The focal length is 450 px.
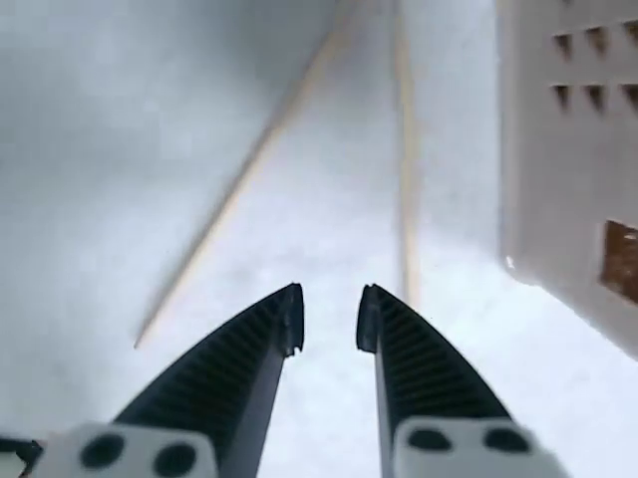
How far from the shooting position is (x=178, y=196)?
17.7 centimetres

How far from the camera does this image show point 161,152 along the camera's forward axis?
0.559 ft

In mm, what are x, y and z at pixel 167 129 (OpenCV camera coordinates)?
(-60, -41, 168)

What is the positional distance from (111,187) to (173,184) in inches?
0.91

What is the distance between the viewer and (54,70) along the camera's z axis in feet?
0.52

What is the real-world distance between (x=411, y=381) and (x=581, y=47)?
4.57 inches

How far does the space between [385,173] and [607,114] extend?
79mm

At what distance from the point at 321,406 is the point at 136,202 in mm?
126

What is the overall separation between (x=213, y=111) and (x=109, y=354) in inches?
4.45

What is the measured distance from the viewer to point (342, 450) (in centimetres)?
22.7

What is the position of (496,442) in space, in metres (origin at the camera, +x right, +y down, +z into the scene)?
(0.028, 0.034, 0.075)

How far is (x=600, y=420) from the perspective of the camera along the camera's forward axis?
0.794 feet

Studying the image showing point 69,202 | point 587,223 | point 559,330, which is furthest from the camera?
point 559,330

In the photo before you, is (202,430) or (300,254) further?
(300,254)

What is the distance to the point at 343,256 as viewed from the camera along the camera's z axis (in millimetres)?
193

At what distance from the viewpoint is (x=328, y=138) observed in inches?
6.97

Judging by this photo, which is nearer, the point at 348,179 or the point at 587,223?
the point at 587,223

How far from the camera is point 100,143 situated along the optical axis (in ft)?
0.55

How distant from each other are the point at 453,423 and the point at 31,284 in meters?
0.17

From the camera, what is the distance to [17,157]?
0.16m

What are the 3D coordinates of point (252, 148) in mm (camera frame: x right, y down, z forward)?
(-30, -35, 174)

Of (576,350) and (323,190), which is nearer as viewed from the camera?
(323,190)

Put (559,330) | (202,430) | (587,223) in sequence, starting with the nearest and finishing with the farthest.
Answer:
1. (202,430)
2. (587,223)
3. (559,330)
